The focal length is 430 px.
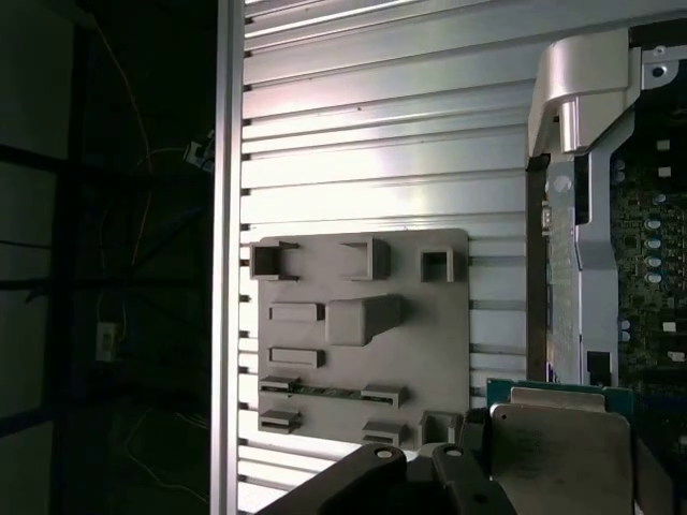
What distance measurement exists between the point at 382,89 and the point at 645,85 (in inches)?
9.40

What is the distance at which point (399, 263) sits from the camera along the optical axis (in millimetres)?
377

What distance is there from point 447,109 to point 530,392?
276 millimetres

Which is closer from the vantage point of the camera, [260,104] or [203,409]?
[260,104]

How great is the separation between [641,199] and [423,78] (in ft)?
0.662

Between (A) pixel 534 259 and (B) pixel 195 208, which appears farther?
(B) pixel 195 208

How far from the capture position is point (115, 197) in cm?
157.1

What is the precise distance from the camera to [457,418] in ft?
1.146

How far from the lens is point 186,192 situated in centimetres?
145.2

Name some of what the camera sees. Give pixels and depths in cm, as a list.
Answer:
- cpu (559, 440): 15.3 cm
- fixture plate (359, 322): 25.8 cm

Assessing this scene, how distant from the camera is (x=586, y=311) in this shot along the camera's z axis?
0.646ft

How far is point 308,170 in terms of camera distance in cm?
41.9

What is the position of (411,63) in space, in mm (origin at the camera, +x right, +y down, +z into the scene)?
(64, -184, 385)

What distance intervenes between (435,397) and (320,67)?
12.99 inches

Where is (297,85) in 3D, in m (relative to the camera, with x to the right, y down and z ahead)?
(-0.044, -0.182, 0.427)

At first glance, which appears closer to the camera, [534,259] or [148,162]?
[534,259]

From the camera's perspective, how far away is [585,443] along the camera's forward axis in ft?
0.490

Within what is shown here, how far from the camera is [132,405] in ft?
4.908
